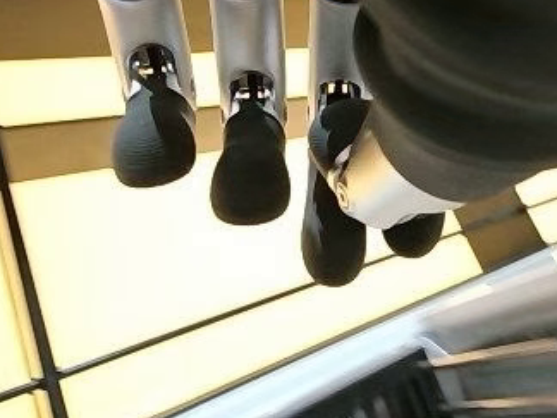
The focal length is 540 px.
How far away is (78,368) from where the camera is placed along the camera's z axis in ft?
2.82

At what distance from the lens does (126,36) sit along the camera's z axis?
138 millimetres

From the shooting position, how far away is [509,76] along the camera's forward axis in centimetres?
5.9

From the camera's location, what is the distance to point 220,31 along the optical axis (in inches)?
6.13

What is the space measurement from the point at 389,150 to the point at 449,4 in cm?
3.0

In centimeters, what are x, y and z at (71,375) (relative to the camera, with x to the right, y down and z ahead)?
(-32.3, 26.0, 85.6)

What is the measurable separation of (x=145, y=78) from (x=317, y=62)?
0.167 ft

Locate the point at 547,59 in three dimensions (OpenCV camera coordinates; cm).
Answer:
(2.9, -1.6, 5.7)

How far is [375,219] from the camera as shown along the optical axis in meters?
0.12

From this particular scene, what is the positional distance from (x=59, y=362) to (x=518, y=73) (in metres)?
0.91

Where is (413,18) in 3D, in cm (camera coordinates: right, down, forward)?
(1.5, -2.1, 5.9)

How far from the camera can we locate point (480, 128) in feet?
0.22

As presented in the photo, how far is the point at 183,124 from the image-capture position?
0.14 meters

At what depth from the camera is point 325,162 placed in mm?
140

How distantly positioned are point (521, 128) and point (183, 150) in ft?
0.30

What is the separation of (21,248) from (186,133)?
835 mm

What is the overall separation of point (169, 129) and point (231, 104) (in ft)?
0.10

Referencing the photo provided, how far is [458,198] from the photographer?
0.09m
